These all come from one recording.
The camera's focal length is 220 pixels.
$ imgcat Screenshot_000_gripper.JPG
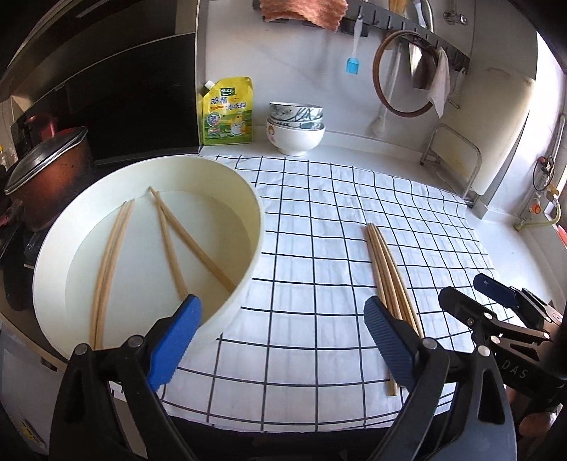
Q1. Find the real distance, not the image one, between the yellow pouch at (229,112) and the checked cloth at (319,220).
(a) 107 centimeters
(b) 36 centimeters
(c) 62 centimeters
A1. b

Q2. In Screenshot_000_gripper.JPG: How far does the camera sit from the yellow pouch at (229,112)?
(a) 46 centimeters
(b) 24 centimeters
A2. a

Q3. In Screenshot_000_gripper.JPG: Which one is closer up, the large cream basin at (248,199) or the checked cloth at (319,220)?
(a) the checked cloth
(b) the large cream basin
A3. b

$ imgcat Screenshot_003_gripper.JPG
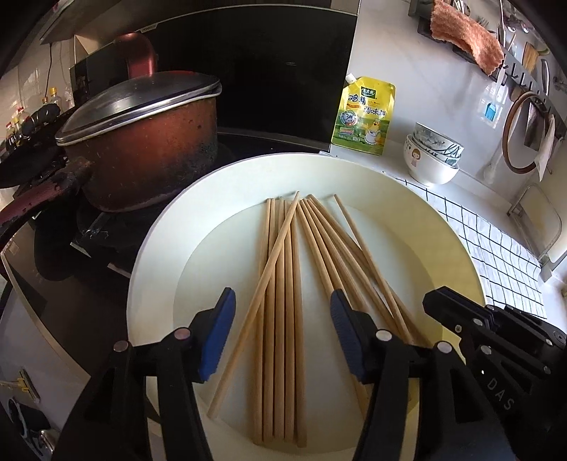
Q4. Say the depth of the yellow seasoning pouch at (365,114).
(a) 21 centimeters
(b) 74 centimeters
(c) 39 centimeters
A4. c

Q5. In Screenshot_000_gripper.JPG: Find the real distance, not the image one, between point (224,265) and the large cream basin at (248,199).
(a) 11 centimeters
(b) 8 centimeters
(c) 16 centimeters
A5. b

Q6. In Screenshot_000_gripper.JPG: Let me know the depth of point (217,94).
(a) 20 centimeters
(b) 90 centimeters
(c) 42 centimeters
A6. c

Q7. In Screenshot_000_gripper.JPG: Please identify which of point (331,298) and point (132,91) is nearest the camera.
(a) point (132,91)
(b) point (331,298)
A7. b

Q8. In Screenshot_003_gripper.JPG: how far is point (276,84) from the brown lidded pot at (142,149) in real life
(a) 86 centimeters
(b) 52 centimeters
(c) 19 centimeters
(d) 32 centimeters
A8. d

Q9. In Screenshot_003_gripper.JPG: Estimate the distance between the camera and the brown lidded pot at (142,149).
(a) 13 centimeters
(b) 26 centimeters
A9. a

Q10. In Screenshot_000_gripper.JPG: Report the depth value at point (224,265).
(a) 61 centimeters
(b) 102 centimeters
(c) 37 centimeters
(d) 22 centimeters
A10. d

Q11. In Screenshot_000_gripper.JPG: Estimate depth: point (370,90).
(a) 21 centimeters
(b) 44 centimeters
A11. b

